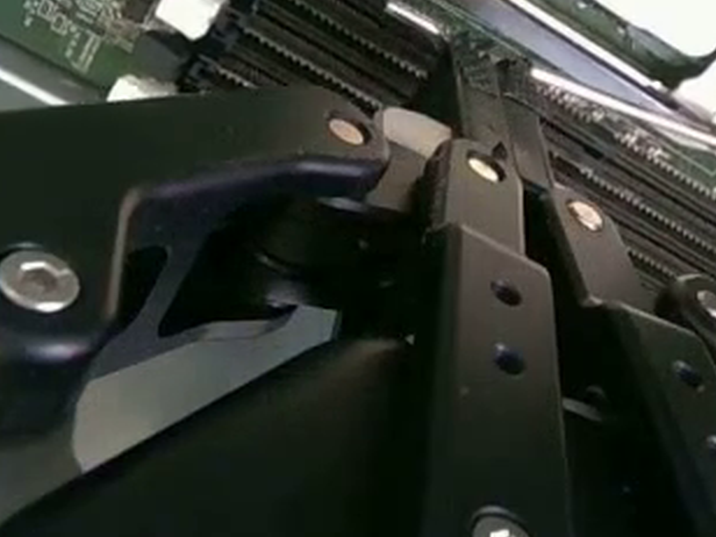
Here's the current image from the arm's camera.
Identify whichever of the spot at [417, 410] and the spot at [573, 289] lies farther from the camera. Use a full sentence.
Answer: Of the pair the spot at [417, 410] and the spot at [573, 289], the one farther out is the spot at [573, 289].
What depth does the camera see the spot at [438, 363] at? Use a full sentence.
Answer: The distance from the camera to the spot at [438, 363] comes out to 8.0 centimetres.
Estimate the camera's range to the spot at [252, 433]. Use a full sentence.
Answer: The spot at [252, 433] appears at a camera distance of 7.4 centimetres.
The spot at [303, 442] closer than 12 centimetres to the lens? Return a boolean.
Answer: True
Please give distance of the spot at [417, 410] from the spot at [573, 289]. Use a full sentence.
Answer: A string stretched from the spot at [417, 410] to the spot at [573, 289] would measure 3.8 centimetres.
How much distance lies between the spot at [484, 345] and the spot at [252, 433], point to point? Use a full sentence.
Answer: Measured point to point, the spot at [484, 345] and the spot at [252, 433] are 2.3 centimetres apart.
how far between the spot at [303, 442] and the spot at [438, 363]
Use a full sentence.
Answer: Between the spot at [303, 442] and the spot at [438, 363], the distance is 1.3 centimetres.
